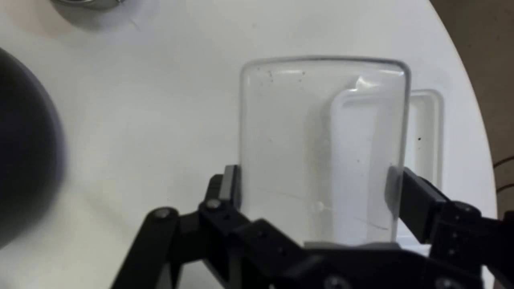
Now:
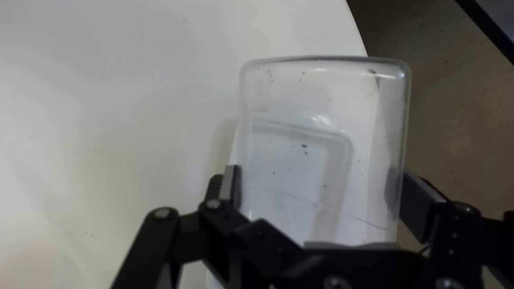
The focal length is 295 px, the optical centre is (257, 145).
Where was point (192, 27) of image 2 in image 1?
[261, 30]
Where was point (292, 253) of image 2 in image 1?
on the gripper
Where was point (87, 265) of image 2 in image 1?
hidden
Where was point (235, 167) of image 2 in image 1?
on the gripper
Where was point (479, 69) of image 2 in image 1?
out of view
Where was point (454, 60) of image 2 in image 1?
out of view
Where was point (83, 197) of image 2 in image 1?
hidden
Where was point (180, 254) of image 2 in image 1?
on the gripper
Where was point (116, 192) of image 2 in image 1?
hidden
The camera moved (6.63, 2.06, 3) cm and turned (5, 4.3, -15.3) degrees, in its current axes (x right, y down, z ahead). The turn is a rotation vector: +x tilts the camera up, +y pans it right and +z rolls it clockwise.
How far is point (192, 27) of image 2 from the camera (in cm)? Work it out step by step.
In image 1: (261, 30)
Lens distortion: small
Corrected for the turn = (261, 30) rotated by (-5, -4.3, 15.3) degrees = (265, 61)
Parallax in x = 265 − 192 = 73 px
Pixels from centre = 265 − 257 = 8 px
Depth = (focal length × move right − pixels from centre × move ahead) / parallax = (295 × 6.63 − 8 × 3) / 73 = (1955.85 − 24) / 73 = 1931.85 / 73 = 26.5 cm
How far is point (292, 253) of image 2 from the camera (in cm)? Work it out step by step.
In image 1: it moves with the camera, so can't triangulate
Estimated depth ≈ 8.5 cm
